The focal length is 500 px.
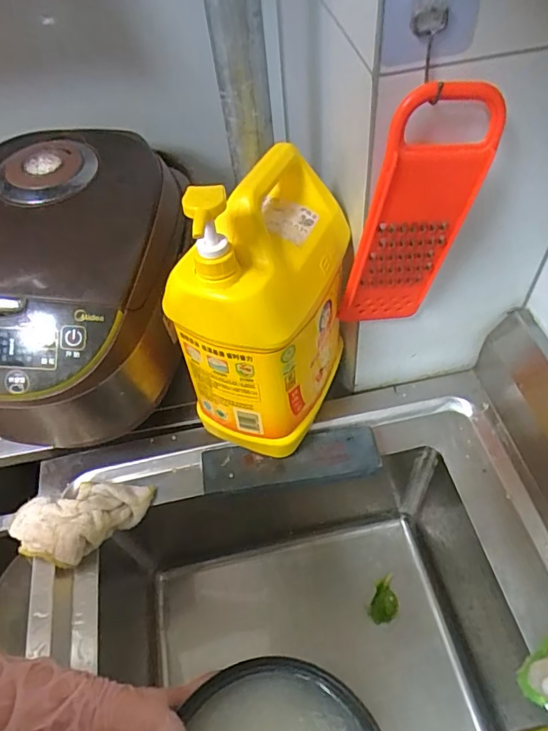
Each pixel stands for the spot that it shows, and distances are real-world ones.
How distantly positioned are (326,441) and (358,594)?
0.995ft

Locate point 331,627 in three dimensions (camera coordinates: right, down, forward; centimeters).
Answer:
(8.4, 38.4, 73.5)

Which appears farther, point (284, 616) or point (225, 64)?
point (284, 616)

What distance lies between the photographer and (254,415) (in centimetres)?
51.3

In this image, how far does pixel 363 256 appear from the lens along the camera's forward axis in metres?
0.467

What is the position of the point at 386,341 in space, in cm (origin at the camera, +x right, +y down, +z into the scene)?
(13.5, -2.9, 60.3)

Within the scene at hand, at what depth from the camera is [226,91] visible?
48.8 cm

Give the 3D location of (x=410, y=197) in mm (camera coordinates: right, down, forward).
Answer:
(113, -139, 417)

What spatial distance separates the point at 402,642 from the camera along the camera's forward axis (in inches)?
27.69

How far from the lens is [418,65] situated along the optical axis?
14.49 inches

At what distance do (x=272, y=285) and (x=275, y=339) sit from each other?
48 millimetres

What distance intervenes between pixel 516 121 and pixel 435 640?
25.36 inches

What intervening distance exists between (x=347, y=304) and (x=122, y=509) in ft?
1.102

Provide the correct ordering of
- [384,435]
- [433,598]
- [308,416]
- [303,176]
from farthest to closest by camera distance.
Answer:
[433,598]
[384,435]
[308,416]
[303,176]

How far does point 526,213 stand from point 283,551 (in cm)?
56.8

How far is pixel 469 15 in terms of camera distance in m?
0.346

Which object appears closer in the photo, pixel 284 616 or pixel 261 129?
pixel 261 129

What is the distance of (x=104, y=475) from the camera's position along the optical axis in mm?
606

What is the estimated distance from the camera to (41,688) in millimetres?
397

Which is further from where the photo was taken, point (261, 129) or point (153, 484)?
point (153, 484)

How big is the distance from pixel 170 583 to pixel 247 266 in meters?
0.562

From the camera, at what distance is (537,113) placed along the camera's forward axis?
0.416m

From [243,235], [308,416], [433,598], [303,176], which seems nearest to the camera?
[243,235]
